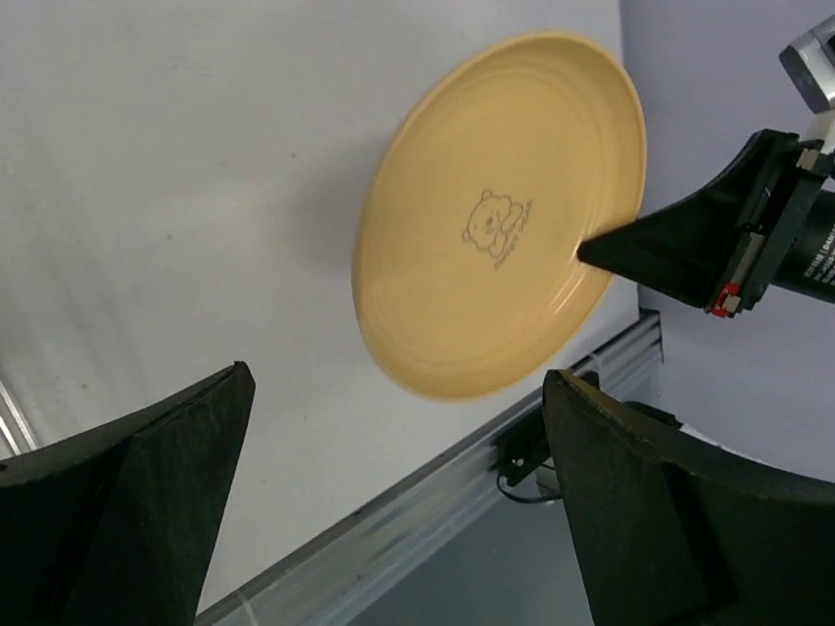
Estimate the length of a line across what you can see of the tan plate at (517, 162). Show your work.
Real span ≈ 19.0 cm
Opposite edges: (426, 394), (569, 36)
Span in the image = √((569 - 426)² + (394 - 36)²) = 386 px
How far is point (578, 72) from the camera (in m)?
0.254
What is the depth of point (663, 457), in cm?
8.4
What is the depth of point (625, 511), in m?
0.092
